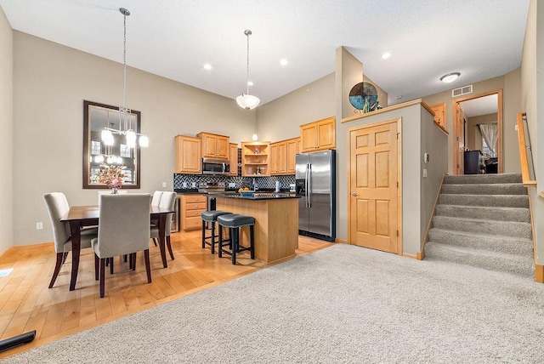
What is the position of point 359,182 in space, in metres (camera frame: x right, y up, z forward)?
(1.51, -0.01, 3.82)

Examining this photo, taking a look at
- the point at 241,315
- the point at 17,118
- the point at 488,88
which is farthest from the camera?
the point at 488,88

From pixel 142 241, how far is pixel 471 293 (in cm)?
330

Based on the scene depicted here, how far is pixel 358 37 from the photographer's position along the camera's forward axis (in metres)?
3.82

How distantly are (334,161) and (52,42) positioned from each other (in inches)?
218

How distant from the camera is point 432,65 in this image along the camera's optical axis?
15.2 feet

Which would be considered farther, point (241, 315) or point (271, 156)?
point (271, 156)

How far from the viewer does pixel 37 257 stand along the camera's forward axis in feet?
10.6

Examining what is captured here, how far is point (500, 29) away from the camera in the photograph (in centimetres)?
352

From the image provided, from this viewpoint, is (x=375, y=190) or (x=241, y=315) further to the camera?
(x=375, y=190)

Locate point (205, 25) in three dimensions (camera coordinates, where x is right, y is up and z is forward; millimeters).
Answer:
(-1046, 2459, 3494)

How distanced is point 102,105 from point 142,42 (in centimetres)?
155

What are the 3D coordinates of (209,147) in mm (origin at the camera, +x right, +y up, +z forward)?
(-1596, 879, 5691)

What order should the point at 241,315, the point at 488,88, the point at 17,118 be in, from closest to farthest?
the point at 241,315, the point at 17,118, the point at 488,88

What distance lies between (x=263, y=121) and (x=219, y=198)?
3.68 meters

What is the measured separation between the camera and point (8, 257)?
10.6 feet

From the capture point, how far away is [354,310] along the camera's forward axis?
1840 mm

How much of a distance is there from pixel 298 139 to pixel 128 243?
442 cm

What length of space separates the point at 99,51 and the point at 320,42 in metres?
4.20

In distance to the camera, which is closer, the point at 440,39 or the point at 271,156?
the point at 440,39

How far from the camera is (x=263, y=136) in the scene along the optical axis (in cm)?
705

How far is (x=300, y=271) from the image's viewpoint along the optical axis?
269 cm

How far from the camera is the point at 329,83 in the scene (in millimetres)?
5133
